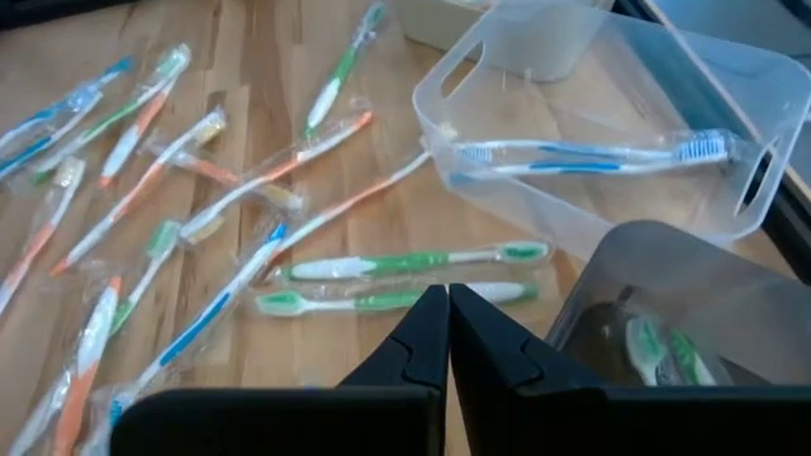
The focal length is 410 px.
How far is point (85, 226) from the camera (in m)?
0.34
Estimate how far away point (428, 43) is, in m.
0.40
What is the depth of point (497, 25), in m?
0.30
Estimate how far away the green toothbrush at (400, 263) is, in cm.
28.3
